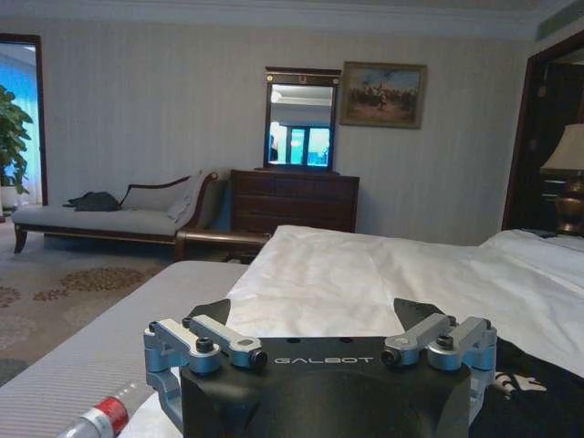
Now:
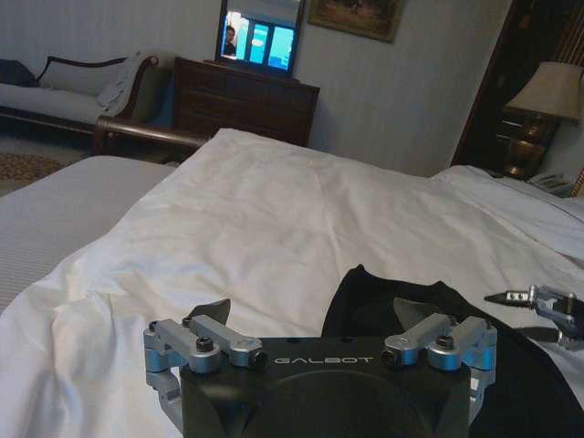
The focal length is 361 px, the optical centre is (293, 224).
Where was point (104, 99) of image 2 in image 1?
[173, 212]
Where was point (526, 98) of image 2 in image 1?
[560, 158]
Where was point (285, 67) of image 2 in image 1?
[325, 163]
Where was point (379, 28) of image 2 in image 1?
[405, 118]
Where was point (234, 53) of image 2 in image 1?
[276, 157]
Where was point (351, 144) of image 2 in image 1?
[397, 223]
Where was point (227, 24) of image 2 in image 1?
[271, 134]
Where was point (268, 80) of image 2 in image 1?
[312, 177]
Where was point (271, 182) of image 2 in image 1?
[332, 268]
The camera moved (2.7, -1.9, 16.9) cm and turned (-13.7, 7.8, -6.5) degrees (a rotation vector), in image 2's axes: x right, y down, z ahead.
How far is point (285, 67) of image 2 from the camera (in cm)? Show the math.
In image 1: (325, 163)
Lens distortion: small
With the camera's turn undone = (325, 163) rotated by (13.7, -7.8, 6.5) degrees = (288, 71)
Parallax in y = 71 − 67 = 4 px, too small to triangulate
Depth ≈ 324.5 cm
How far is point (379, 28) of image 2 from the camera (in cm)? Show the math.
In image 1: (405, 118)
Lens distortion: small
With the camera's turn undone = (405, 118) rotated by (13.7, -7.8, 6.5) degrees = (378, 33)
Parallax in y = 33 − 28 = 5 px, too small to triangulate
Depth ≈ 318.1 cm
